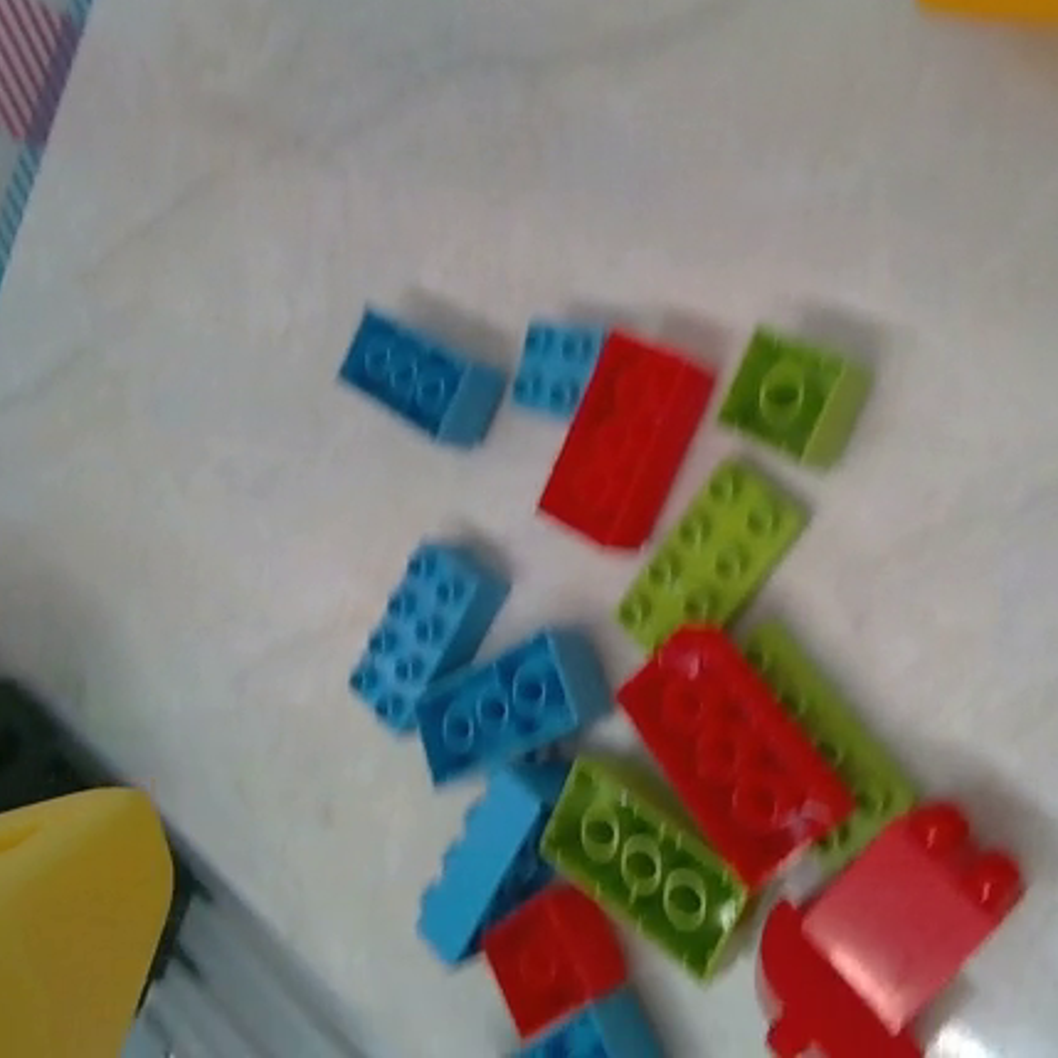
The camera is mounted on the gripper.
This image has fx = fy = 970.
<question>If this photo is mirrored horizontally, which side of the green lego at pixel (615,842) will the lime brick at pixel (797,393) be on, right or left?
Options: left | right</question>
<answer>left</answer>
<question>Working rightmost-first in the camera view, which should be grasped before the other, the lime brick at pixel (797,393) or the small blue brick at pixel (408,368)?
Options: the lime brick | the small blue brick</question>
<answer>the lime brick</answer>
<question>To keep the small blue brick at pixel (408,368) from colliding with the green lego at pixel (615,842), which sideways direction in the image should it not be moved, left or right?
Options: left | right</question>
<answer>right</answer>
